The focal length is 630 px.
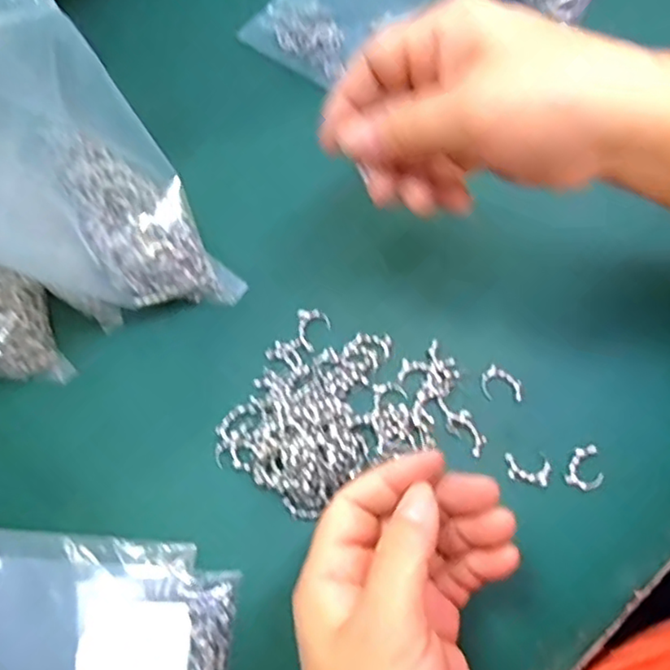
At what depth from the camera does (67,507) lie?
0.960ft

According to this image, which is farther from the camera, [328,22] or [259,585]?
[328,22]

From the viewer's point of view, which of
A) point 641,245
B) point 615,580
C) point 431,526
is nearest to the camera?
point 431,526

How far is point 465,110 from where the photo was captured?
0.22 m

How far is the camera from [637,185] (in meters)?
0.25

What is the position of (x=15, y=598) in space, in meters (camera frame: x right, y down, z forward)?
(-0.144, 0.119, 0.283)

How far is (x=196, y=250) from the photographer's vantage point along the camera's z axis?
0.32 m

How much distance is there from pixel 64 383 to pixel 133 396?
0.119ft

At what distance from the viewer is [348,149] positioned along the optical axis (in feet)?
0.84

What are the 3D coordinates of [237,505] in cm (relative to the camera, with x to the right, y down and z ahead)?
(-4.6, 8.1, 29.7)

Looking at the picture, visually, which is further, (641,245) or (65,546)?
(641,245)

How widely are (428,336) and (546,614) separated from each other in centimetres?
14.0

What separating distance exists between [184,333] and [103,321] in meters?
0.04

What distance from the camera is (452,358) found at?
319 mm

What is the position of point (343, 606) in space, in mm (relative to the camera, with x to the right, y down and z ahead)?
(3, 95, 219)

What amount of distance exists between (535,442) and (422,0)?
274mm

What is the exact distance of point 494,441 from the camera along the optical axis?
1.007 ft

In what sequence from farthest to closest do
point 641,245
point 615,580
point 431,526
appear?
point 641,245 > point 615,580 > point 431,526

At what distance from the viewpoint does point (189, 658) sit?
27.1 centimetres

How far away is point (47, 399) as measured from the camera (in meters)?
0.32

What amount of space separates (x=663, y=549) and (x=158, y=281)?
274mm

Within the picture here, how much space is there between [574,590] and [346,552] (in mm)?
121

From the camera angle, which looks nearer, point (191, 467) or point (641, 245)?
point (191, 467)
